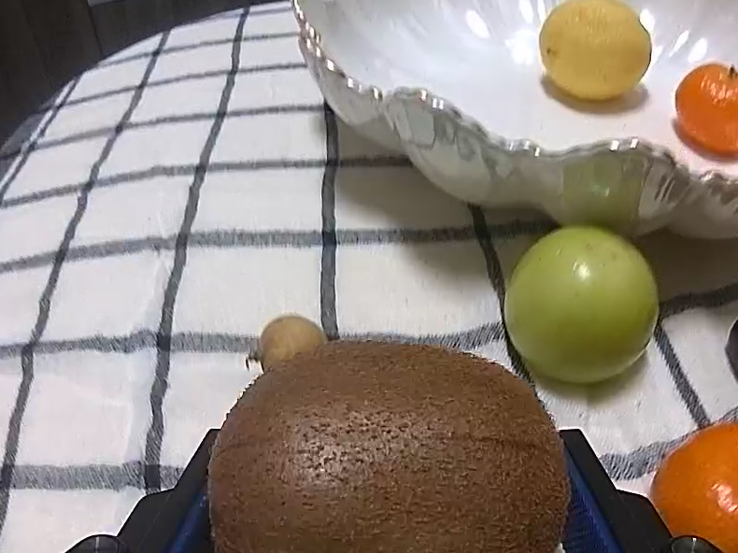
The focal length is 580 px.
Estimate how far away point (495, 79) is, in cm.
29.8
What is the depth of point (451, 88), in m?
0.293
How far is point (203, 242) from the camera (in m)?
0.225
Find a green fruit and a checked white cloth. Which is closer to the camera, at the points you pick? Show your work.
Green fruit: at (584, 294), depth ≈ 15.3 cm
Checked white cloth: at (184, 198), depth ≈ 24.6 cm
Comparison: 15.3 < 24.6
Answer: green fruit
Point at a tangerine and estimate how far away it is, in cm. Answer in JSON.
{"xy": [734, 489], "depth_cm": 11.2}
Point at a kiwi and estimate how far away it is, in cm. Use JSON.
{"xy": [387, 489], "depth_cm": 7.7}
